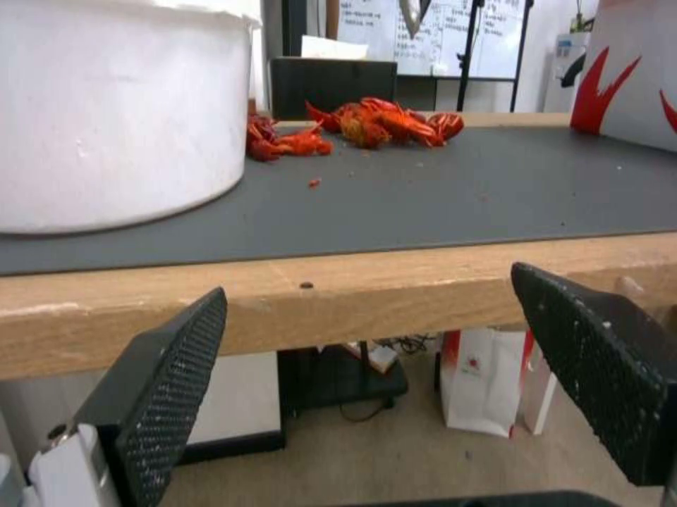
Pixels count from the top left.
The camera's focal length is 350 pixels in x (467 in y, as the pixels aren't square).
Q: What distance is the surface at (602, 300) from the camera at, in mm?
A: 88 mm
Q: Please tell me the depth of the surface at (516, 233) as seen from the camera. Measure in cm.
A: 20.4 cm
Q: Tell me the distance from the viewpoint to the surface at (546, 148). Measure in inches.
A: 16.8 in
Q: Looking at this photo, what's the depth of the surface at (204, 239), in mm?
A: 188 mm
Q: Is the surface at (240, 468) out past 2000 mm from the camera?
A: no
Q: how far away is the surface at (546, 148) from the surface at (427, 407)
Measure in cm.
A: 89.3 cm
